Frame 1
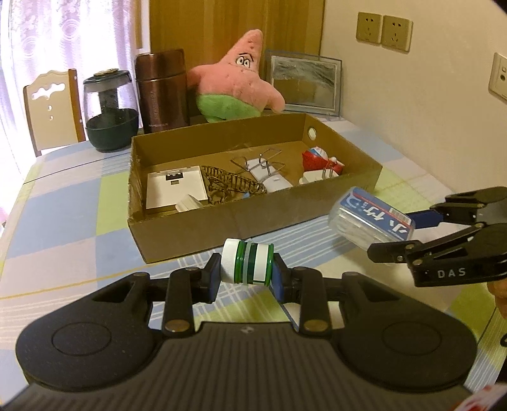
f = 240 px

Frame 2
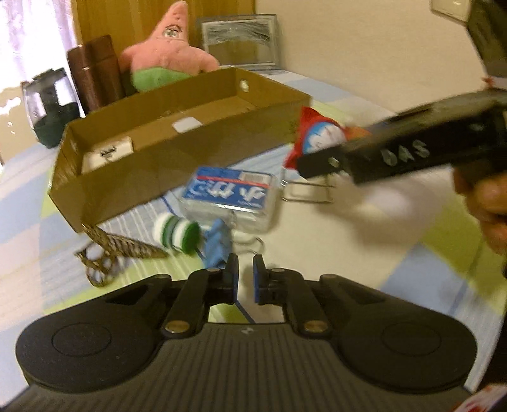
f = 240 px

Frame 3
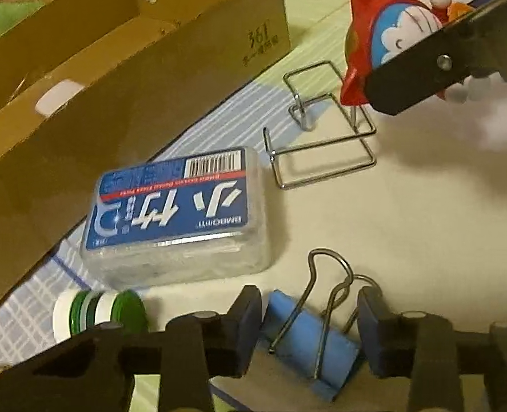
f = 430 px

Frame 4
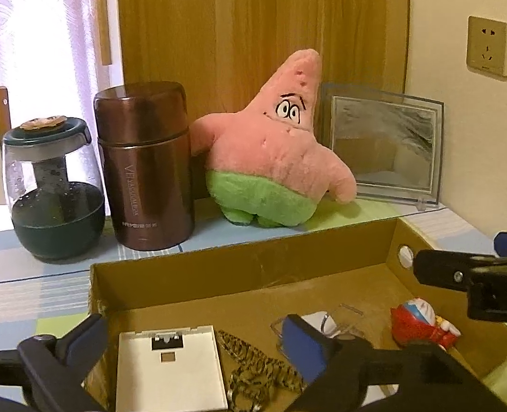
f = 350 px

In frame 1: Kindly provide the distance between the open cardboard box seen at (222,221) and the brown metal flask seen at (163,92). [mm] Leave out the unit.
331
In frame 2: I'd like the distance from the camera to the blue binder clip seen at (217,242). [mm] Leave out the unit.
184
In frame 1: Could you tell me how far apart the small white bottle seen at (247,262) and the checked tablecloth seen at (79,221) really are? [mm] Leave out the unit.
288
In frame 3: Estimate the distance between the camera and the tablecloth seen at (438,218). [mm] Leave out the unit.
188
